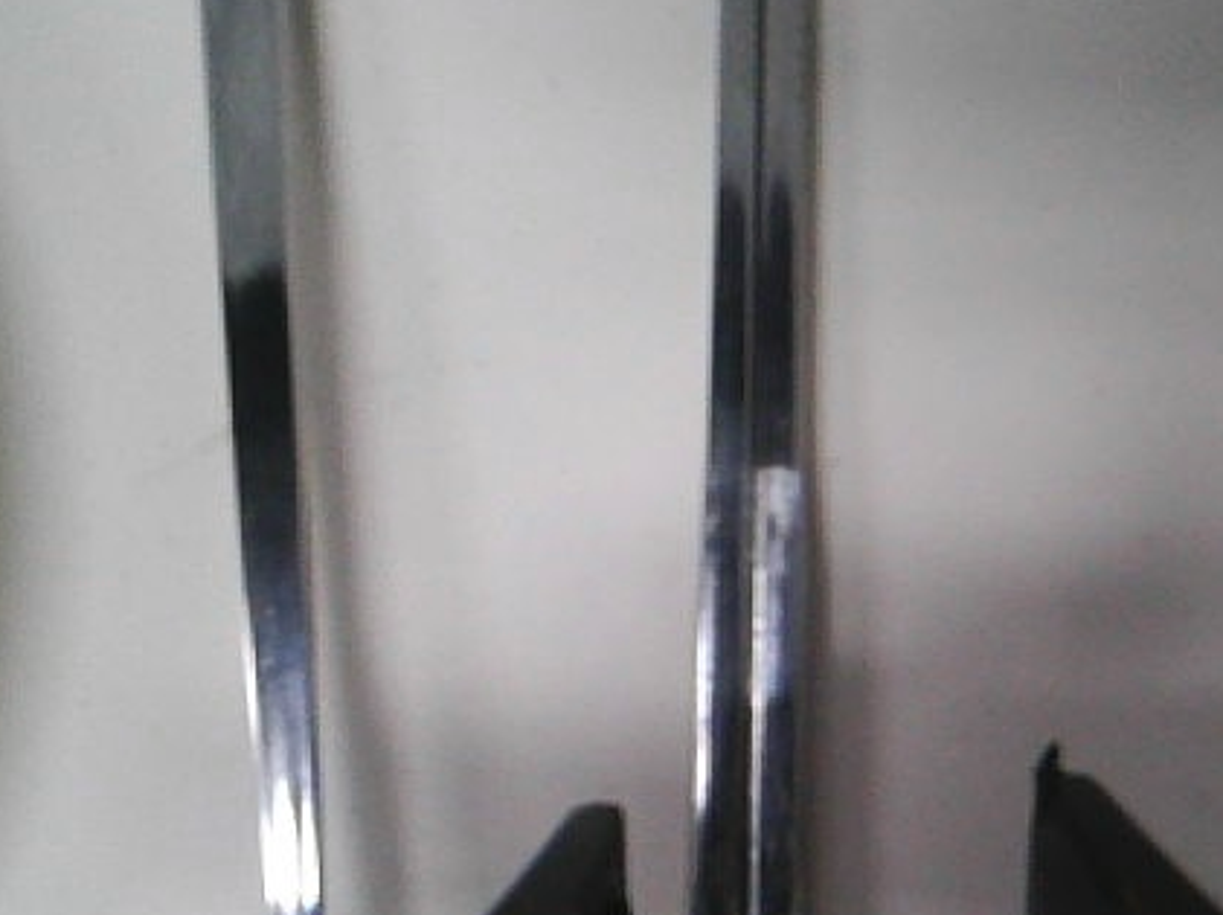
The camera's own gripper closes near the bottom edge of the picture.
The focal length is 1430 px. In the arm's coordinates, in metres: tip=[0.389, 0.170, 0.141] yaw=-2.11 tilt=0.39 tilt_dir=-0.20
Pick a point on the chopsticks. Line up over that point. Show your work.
Chopsticks: pixel (753, 573)
Spot straight below the gripper: (877, 825)
Error right in the image: about -0.012 m
Error up in the image: about 0.026 m
Image right, in the arm's axes = (cos(yaw), sin(yaw)) = (cos(-2.11), sin(-2.11)) = (-0.513, -0.858)
Image up, in the arm's axes = (-sin(yaw), cos(yaw)) = (0.858, -0.513)
Move = error right * image right + error up * image up = -0.012 * (-0.513, -0.858) + 0.026 * (0.858, -0.513) = (0.028, -0.003) m
New position = tip + move = (0.389, 0.170) + (0.028, -0.003) = (0.417, 0.167) m
Distance to move = sqrt(0.028^2 + (-0.003)^2) = 0.028 m
Lined up to begin with (within 0.02 m)? 0.028 >= 0.02, so no
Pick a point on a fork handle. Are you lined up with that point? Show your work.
Fork handle: pixel (259, 486)
Spot straight below the gripper: (877, 825)
Error right in the image: about -0.061 m
Error up in the image: about 0.036 m
Image right, in the arm's axes = (cos(yaw), sin(yaw)) = (cos(-2.11), sin(-2.11)) = (-0.513, -0.858)
Image up, in the arm's axes = (-sin(yaw), cos(yaw)) = (0.858, -0.513)
Move = error right * image right + error up * image up = -0.061 * (-0.513, -0.858) + 0.036 * (0.858, -0.513) = (0.062, 0.034) m
New position = tip + move = (0.389, 0.170) + (0.062, 0.034) = (0.451, 0.204) m
Distance to move = sqrt(0.062^2 + 0.034^2) = 0.071 m
Lined up (within 0.02 m)? 0.071 >= 0.02, so no
